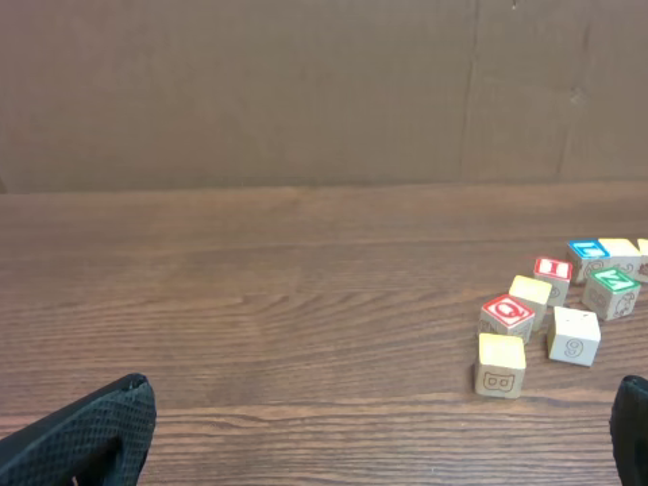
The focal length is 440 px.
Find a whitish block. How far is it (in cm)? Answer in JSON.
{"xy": [500, 369], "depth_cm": 28.8}
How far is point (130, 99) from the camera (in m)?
0.560
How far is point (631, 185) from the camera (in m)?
0.620
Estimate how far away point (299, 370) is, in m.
0.322
